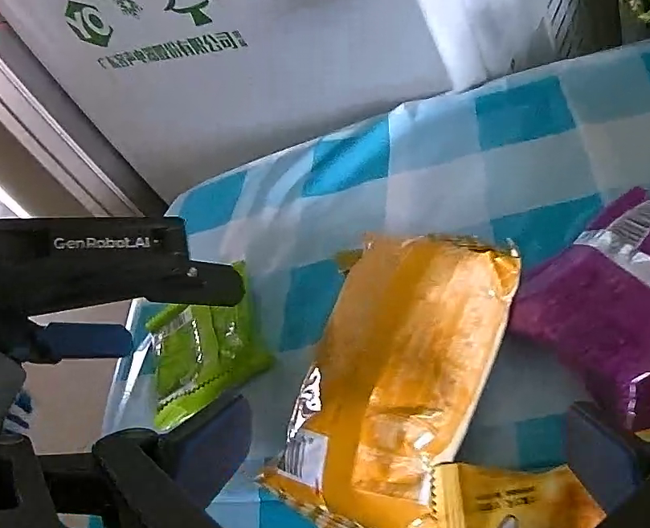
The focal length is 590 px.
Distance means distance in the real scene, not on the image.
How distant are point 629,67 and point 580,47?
0.839 feet

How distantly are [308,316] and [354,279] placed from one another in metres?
0.080

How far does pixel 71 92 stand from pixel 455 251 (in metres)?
0.609

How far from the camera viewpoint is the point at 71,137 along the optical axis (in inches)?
29.33

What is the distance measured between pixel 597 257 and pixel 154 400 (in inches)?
9.22

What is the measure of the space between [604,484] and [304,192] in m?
0.295

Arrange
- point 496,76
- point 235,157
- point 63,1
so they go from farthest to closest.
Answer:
point 235,157 → point 63,1 → point 496,76

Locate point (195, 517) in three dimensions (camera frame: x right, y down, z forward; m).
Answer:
(-0.017, 0.032, 0.069)

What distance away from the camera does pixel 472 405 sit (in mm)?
203

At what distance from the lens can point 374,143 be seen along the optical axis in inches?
14.57

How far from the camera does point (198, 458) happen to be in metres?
0.105

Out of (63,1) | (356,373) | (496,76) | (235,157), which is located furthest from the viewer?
(235,157)

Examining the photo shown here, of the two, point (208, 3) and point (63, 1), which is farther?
point (63, 1)

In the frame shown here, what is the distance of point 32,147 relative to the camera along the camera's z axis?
2.291ft

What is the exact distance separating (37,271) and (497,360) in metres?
0.177

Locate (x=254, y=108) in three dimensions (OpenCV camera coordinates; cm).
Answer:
(-6.1, -13.0, 49.1)

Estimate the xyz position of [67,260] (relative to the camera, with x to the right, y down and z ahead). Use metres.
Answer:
(-0.084, -0.001, 0.183)

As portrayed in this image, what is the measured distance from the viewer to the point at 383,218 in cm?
32.4

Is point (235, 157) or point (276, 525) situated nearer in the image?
point (276, 525)

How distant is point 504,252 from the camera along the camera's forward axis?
21.3 cm

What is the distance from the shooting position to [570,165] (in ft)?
0.944

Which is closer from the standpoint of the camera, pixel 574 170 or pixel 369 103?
pixel 574 170

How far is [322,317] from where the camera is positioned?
0.296m
